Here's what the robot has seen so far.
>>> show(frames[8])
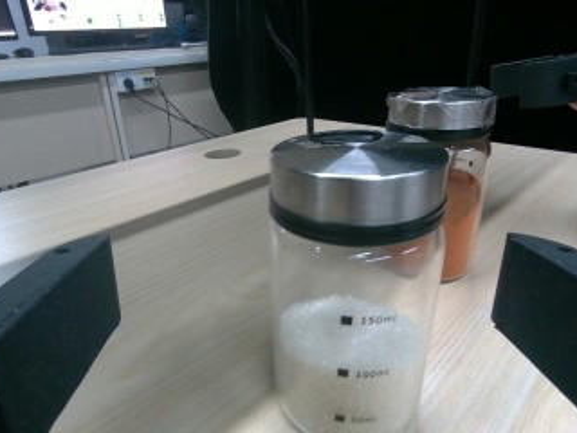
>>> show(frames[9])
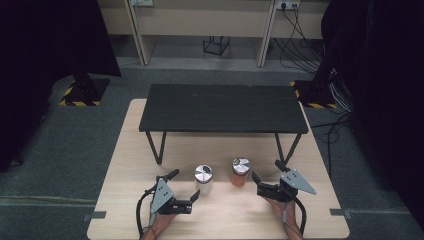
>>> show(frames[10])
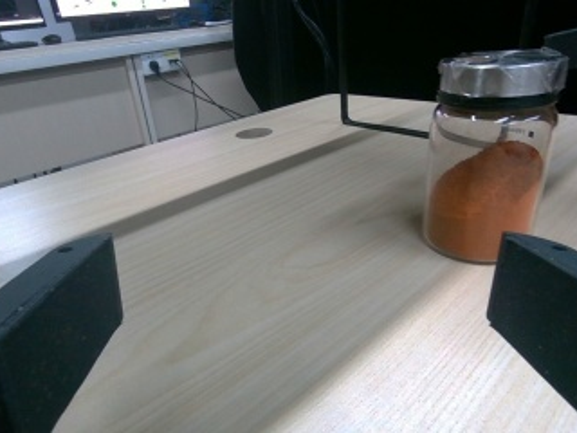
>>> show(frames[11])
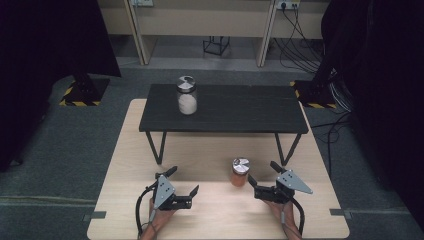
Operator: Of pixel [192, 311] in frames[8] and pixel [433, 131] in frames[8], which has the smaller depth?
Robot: pixel [433, 131] in frames[8]
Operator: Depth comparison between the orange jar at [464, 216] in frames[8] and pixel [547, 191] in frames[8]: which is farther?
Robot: pixel [547, 191] in frames[8]
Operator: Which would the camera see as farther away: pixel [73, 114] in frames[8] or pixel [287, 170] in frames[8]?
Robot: pixel [73, 114] in frames[8]
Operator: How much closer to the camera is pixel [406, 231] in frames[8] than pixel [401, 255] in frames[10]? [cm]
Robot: 12.8 centimetres
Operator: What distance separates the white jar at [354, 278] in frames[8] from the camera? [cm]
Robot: 10.9 centimetres
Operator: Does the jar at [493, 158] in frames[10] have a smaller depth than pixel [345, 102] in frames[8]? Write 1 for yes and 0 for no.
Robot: 1
